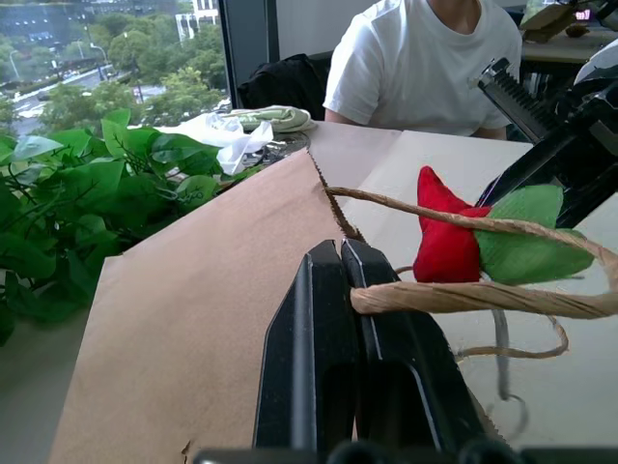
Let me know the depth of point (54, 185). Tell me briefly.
I'd estimate 34.0 centimetres.

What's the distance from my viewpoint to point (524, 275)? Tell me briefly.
About 8.7 centimetres.

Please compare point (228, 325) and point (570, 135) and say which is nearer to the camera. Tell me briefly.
point (228, 325)

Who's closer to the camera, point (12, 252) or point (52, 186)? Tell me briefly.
Closer: point (12, 252)

